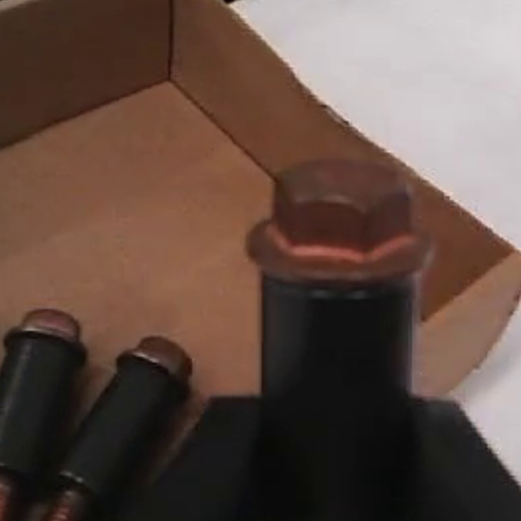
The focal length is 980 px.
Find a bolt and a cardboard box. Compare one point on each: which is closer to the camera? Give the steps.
Bolt: at (113, 444), depth: about 22.1 cm
Cardboard box: at (70, 147), depth: about 29.3 cm
Compare the depths: 22.1 < 29.3
Answer: bolt
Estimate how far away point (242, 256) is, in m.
0.28
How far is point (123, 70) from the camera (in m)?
0.30
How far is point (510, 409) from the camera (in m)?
0.26
